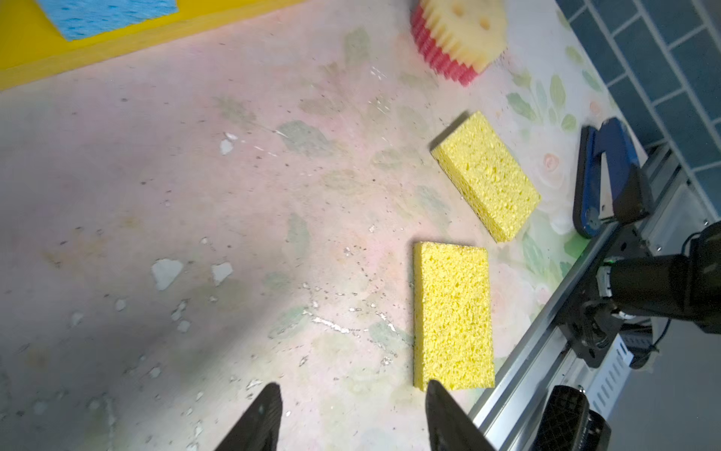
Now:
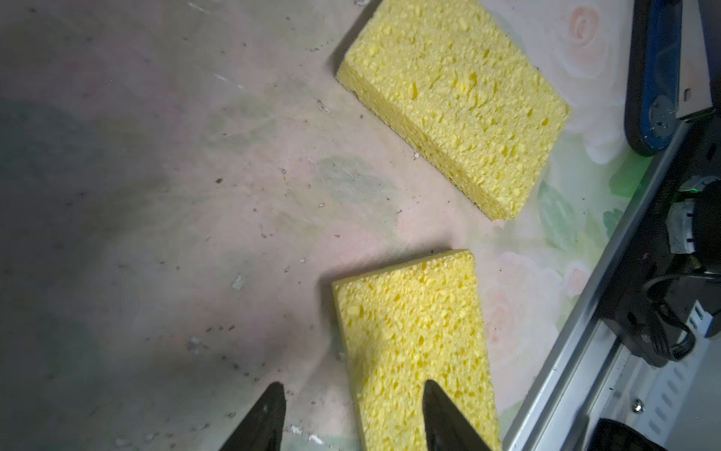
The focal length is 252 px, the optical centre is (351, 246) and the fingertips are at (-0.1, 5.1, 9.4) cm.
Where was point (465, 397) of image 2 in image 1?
[476, 326]
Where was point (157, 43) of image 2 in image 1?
[362, 118]
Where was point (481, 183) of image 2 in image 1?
[494, 217]
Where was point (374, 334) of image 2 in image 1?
[435, 271]
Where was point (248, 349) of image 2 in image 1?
[369, 263]
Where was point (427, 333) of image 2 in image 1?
[460, 282]
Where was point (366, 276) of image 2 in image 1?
[434, 243]
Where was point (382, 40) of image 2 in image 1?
[456, 142]
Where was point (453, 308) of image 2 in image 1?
[475, 274]
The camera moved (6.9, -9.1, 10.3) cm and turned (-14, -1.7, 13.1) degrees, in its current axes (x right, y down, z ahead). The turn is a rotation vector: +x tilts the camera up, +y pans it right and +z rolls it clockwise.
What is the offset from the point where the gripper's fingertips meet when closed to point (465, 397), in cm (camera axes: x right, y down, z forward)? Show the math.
Same point in image 1: (476, 326)
Lens distortion: small
Without the rotation = (476, 326) rotated by (14, 1.7, -13.1) degrees = (489, 233)
Disparity in y = 233 − 397 = -164 px
Pixels from centre = 233 − 246 = -13 px
Depth = (focal length × move down − pixels from centre × move ahead) ÷ disparity = (252 × (-9.1) − (-13) × 10.3) ÷ (-164) = (-2293.2 − (-133.9)) ÷ (-164) = -2159.3 ÷ (-164) = 13.2 cm
Right of the camera ≈ 6.0 cm
Down from the camera ≈ 7.4 cm
Offset = (right, down, depth) − fingertips = (6.0, 7.4, 13.2) − (-0.1, 5.1, 9.4) = (6.1, 2.3, 3.8) cm
Would the fingertips close on that exact spot? no
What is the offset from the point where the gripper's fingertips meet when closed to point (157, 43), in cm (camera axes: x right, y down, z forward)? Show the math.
Same point in image 1: (362, 118)
Lens distortion: small
Without the rotation = (362, 118) rotated by (14, 1.7, -13.1) degrees = (330, 28)
Disparity in x = 330 − 157 = 173 px
Pixels from centre = 330 − 351 = -21 px
Depth = (focal length × move right − pixels from centre × move ahead) ÷ disparity = (252 × 6.9 − (-21) × 10.3) ÷ 173 = (1738.8 − (-216.3)) ÷ 173 = 1955.1 ÷ 173 = 11.3 cm
Right of the camera ≈ -8.6 cm
Down from the camera ≈ -8.5 cm
Offset = (right, down, depth) − fingertips = (-8.6, -8.5, 11.3) − (-0.1, 5.1, 9.4) = (-8.5, -13.6, 1.9) cm
Would the fingertips close on that exact spot? no
